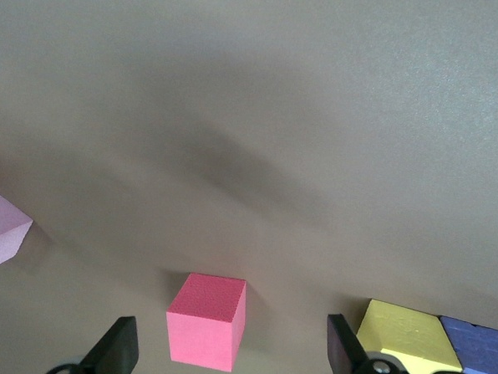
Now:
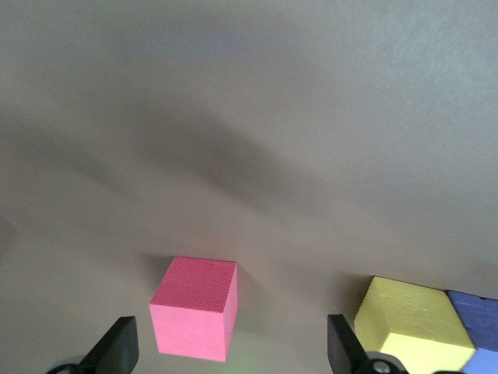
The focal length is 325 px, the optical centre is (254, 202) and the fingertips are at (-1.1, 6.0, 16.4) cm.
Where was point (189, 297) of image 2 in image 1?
[202, 308]
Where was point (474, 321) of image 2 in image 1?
[463, 344]
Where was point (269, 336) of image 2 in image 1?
[274, 354]
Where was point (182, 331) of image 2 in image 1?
[193, 340]
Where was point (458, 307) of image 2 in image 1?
[449, 331]
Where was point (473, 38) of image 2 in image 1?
[447, 94]
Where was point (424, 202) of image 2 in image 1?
[416, 233]
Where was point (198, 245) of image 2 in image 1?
[213, 263]
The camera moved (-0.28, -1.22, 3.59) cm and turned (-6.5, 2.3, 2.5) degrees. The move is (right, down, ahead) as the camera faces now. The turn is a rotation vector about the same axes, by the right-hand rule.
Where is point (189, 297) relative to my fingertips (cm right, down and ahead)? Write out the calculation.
In image 1: (202, 308)
Lens distortion: small
Corrected for the turn = (202, 308) rotated by (6.5, -2.3, -2.5) degrees = (194, 271)
Shift in y = 271 - 297 = -26 px
Pixels from centre = 271 - 202 = 69 px
Depth = (focal length * move down - pixels from centre * move ahead) / shift = (325 * (-1.22) - 69 * 3.59) / (-26) = (-396.5 - 247.71) / (-26) = -644.21 / (-26) = 24.8 cm
Right of the camera = (x - centre x) * depth / focal length = (189 - 254) * 24.8 / 325 = -5.0 cm
Down from the camera = (y - centre y) * depth / focal length = (297 - 202) * 24.8 / 325 = 7.2 cm
Offset = (right, down, depth) - fingertips = (-5.0, 7.2, 24.8) - (-1.1, 6.0, 16.4) = (-3.9, 1.2, 8.4) cm
Between the fingers? no
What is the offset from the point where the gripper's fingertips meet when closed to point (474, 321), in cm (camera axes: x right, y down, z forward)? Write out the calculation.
In image 1: (463, 344)
Lens distortion: small
Corrected for the turn = (463, 344) rotated by (6.5, -2.3, -2.5) degrees = (442, 291)
Shift in x = 442 - 474 = -32 px
Pixels from centre = 442 - 254 = 188 px
Depth = (focal length * move right - pixels from centre * move ahead) / shift = (325 * (-0.28) - 188 * 3.59) / (-32) = (-91 - 674.92) / (-32) = -765.92 / (-32) = 23.9 cm
Right of the camera: about 16.4 cm
Down from the camera: about 8.9 cm
Offset = (right, down, depth) - fingertips = (16.4, 8.9, 23.9) - (-1.1, 6.0, 16.4) = (17.5, 2.9, 7.5) cm
Between the fingers? no
